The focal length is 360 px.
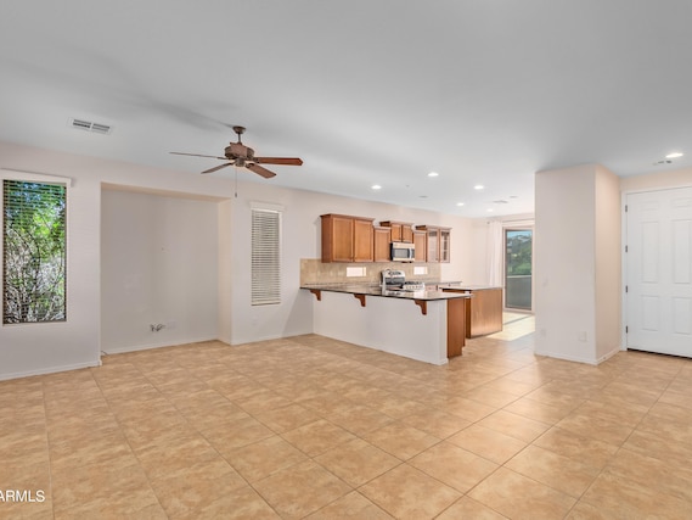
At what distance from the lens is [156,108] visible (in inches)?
126

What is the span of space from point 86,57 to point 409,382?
3.94 m

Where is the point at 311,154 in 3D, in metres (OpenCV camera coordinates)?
(-0.42, -1.31, 4.48)

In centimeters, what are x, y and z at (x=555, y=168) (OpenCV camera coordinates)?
(290, -126, 501)

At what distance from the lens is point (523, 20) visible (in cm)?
199

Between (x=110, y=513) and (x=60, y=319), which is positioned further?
(x=60, y=319)

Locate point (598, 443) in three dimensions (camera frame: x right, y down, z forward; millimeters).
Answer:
(1825, 1324, 2610)

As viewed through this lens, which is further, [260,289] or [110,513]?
[260,289]

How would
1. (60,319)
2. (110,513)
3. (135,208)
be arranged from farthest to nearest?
1. (135,208)
2. (60,319)
3. (110,513)

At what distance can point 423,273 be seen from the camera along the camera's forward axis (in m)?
9.22

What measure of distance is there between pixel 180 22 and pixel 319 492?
278 cm

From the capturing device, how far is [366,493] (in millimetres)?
2047

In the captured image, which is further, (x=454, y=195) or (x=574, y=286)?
(x=454, y=195)

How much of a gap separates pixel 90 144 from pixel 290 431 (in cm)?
385

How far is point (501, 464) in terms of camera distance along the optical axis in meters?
2.34

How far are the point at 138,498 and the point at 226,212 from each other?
14.9 feet

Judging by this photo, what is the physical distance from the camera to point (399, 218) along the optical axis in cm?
844

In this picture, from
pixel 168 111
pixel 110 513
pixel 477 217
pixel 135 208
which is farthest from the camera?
pixel 477 217

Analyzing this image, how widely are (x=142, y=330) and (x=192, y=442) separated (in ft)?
11.6

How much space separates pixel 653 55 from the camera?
230cm

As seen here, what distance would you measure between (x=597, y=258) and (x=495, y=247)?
17.3 feet

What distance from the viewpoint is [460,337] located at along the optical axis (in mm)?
5161

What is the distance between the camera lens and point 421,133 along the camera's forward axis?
12.2ft
